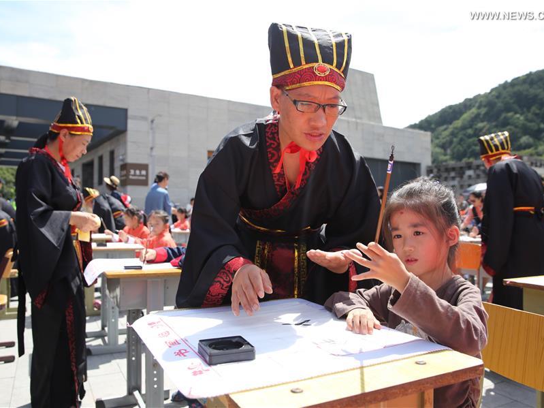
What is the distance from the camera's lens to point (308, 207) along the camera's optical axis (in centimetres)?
181

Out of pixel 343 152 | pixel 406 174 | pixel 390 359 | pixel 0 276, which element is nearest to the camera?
pixel 390 359

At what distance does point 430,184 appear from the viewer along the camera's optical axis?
1.59 metres

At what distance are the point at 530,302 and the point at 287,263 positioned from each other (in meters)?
1.63

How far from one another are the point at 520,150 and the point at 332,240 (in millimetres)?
43444

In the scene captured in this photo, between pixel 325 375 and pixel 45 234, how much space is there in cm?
226

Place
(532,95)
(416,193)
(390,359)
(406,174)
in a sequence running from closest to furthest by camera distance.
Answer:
(390,359)
(416,193)
(406,174)
(532,95)

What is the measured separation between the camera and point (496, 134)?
4.06m

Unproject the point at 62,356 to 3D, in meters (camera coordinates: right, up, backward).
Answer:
(-1.31, -0.96, -2.66)

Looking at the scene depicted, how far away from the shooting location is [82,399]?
3.10 meters

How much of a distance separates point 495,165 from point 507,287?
116 cm

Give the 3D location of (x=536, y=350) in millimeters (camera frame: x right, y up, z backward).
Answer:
(1073, -593, -1733)

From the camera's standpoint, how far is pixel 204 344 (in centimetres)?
100

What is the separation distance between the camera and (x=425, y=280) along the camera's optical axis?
1.53 m

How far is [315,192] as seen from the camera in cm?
182

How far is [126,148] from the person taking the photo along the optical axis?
49.1 feet

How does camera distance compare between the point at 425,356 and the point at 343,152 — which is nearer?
the point at 425,356

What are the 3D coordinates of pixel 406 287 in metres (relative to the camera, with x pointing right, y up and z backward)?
(0.36, -0.22, -1.14)

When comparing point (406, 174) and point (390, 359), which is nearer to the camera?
point (390, 359)

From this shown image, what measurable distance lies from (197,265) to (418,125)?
47.9 meters

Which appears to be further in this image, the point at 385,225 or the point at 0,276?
the point at 0,276

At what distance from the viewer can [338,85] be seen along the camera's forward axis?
62.5 inches

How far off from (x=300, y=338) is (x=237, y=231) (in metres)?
0.88
